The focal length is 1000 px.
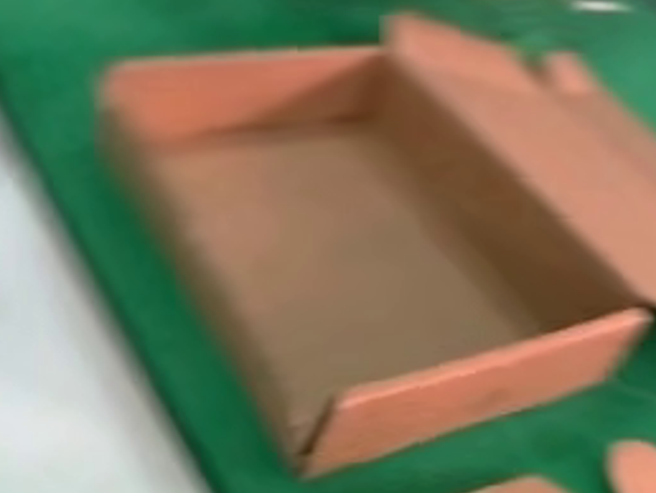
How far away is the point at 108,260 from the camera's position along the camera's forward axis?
1.661 ft

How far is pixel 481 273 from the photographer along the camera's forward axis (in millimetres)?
563

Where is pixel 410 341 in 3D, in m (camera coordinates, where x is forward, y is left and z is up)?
(0.506, -0.042, -0.048)

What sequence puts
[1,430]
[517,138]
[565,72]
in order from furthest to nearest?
[565,72] > [517,138] > [1,430]

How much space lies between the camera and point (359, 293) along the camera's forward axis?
52.7cm

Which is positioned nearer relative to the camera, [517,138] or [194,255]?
[194,255]

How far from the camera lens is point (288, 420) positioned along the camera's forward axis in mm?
403

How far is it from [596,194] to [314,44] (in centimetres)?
25.1

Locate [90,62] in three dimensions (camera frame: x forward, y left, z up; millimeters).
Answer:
(640, 149, 117)

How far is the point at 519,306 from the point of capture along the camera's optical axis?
0.545m

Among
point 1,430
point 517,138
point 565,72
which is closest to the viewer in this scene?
point 1,430

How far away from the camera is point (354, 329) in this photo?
1.656 ft

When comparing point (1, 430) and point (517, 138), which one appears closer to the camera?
point (1, 430)

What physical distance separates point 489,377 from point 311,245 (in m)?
0.149

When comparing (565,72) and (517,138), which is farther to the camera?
(565,72)

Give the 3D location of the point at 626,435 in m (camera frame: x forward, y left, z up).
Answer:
(0.487, -0.148, -0.094)

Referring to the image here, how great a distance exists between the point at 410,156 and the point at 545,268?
12.7 centimetres

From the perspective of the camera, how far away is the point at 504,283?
0.558 metres

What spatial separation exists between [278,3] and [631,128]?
286mm

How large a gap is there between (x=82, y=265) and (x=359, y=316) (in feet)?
0.462

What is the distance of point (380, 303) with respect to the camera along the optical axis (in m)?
0.523

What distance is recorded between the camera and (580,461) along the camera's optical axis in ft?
1.538

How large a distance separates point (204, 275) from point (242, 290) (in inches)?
1.98
